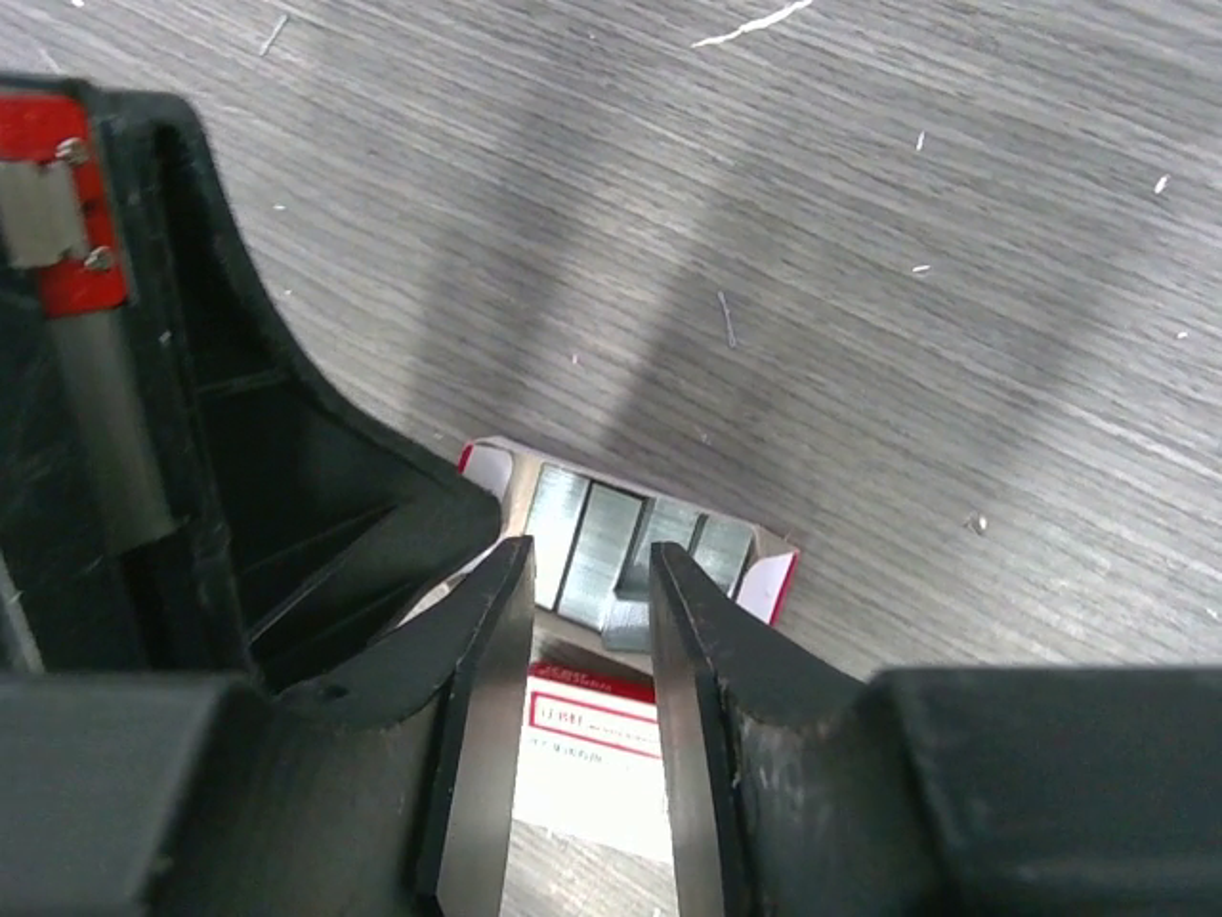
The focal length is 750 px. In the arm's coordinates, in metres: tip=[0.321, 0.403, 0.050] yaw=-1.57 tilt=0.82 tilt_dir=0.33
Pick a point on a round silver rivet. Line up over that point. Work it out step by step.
Round silver rivet: pixel (69, 151)
Spot straight below the gripper: (632, 529)
Gap right in the image ≈ -0.022 m
Gap up in the image ≈ 0.056 m
Image right, in the arm's axes = (cos(yaw), sin(yaw)) = (cos(-1.57), sin(-1.57)) = (0.001, -1.000)
Image up, in the arm's axes = (-sin(yaw), cos(yaw)) = (1.000, 0.001)
Move = gap right · image right + gap up · image up = -0.022 · (0.001, -1.000) + 0.056 · (1.000, 0.001) = (0.056, 0.022) m
Goal = tip + move = (0.321, 0.403) + (0.056, 0.022) = (0.377, 0.425) m
Distance to move = √(0.056² + 0.022²) = 0.060 m
Lined up already (within 0.02 m)? 0.060 ≥ 0.02, so no
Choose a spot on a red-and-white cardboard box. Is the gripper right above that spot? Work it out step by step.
Red-and-white cardboard box: pixel (592, 782)
Spot straight below the gripper: (632, 529)
Gap right in the image ≈ -0.008 m
Gap up in the image ≈ -0.062 m
Image right, in the arm's axes = (cos(yaw), sin(yaw)) = (cos(-1.57), sin(-1.57)) = (0.001, -1.000)
Image up, in the arm's axes = (-sin(yaw), cos(yaw)) = (1.000, 0.001)
Move = gap right · image right + gap up · image up = -0.008 · (0.001, -1.000) + (-0.062) · (1.000, 0.001) = (-0.062, 0.008) m
Goal = tip + move = (0.321, 0.403) + (-0.062, 0.008) = (0.259, 0.411) m
Distance to move = √((-0.062)² + 0.008²) = 0.063 m
Lined up (within 0.02 m)? 0.063 ≥ 0.02, so no
